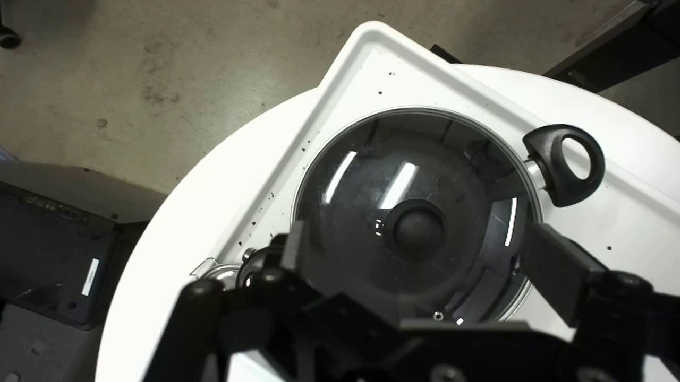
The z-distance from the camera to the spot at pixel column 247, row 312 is 109 millimeters.
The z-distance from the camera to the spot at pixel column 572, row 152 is 483 millimeters.
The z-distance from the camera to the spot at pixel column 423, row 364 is 75 millimeters.
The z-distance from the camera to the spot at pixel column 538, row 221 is 375 millimeters.
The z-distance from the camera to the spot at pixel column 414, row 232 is 342 millimeters.
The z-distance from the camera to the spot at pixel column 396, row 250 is 351 millimeters.
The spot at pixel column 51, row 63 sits 1425 millimeters from the camera.
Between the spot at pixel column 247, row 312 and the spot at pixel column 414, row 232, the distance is 250 millimeters.
